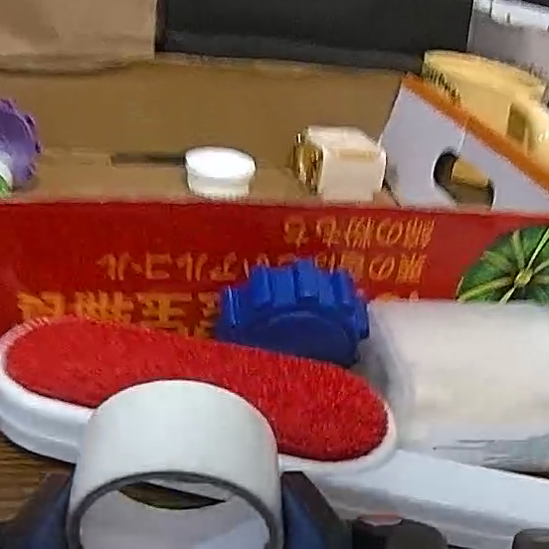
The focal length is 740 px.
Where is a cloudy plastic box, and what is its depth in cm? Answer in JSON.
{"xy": [491, 386], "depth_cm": 22.7}
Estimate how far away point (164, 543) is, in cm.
15.2
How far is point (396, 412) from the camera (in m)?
0.23
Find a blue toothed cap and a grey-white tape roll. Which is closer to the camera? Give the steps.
Blue toothed cap: at (292, 311), depth ≈ 24.4 cm
Grey-white tape roll: at (173, 441), depth ≈ 13.4 cm
Depths: 13.4 < 24.4
Closer to the camera: grey-white tape roll
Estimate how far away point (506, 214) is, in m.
0.27
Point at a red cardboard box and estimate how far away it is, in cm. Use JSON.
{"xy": [84, 291], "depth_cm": 26.0}
